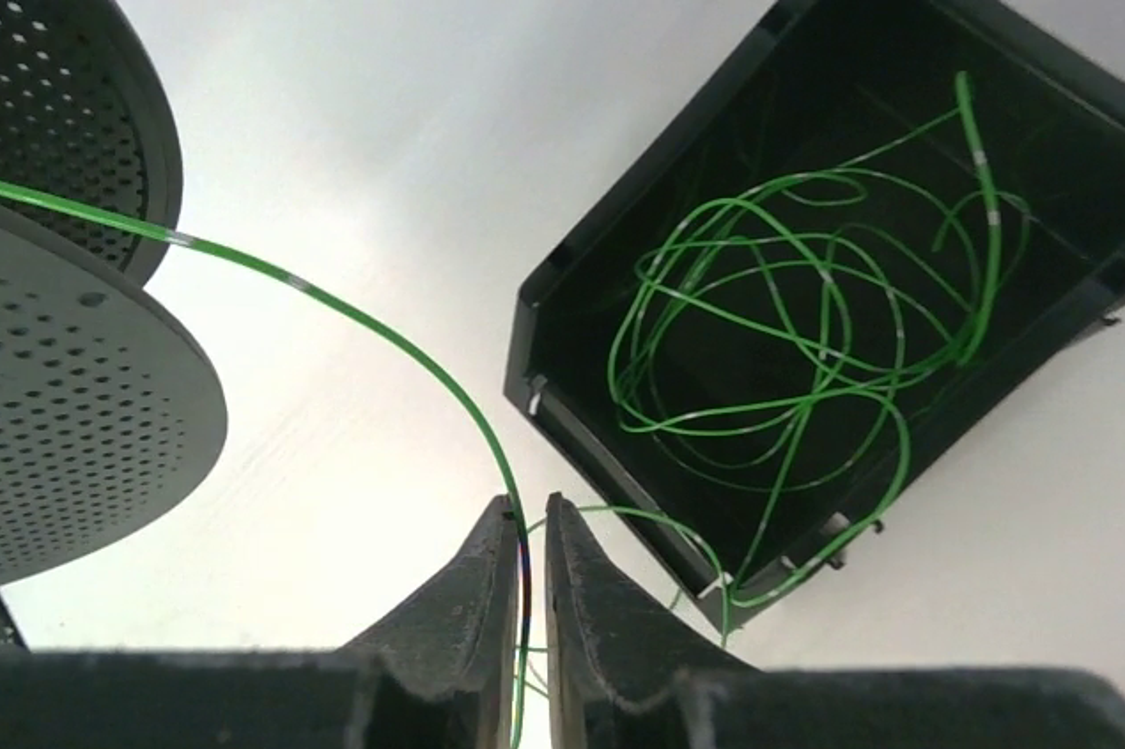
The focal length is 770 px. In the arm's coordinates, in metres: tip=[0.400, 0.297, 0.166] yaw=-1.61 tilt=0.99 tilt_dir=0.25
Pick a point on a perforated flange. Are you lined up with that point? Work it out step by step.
Perforated flange: pixel (4, 406)
Where the gripper would land if it went straight down: (676, 488)
Error right in the image ≈ -0.064 m
Error up in the image ≈ 0.020 m
Image right, in the arm's axes = (cos(yaw), sin(yaw)) = (cos(-1.61), sin(-1.61)) = (-0.039, -0.999)
Image up, in the arm's axes = (-sin(yaw), cos(yaw)) = (0.999, -0.039)
Move = error right × image right + error up × image up = -0.064 × (-0.039, -0.999) + 0.020 × (0.999, -0.039) = (0.022, 0.063) m
Target = tip + move = (0.400, 0.297) + (0.022, 0.063) = (0.422, 0.360) m
Length of the move = √(0.022² + 0.063²) = 0.067 m
Lined up (within 0.02 m)? 0.067 ≥ 0.02, so no
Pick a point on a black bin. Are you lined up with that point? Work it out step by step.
Black bin: pixel (849, 75)
Where the gripper would land if it went straight down: (676, 488)
Error right in the image ≈ 0.058 m
Error up in the image ≈ 0.138 m
Image right, in the arm's axes = (cos(yaw), sin(yaw)) = (cos(-1.61), sin(-1.61)) = (-0.039, -0.999)
Image up, in the arm's axes = (-sin(yaw), cos(yaw)) = (0.999, -0.039)
Move = error right × image right + error up × image up = 0.058 × (-0.039, -0.999) + 0.138 × (0.999, -0.039) = (0.136, -0.063) m
Target = tip + move = (0.400, 0.297) + (0.136, -0.063) = (0.536, 0.234) m
Length of the move = √(0.136² + (-0.063)²) = 0.150 m
Lined up (within 0.02 m)? 0.150 ≥ 0.02, so no
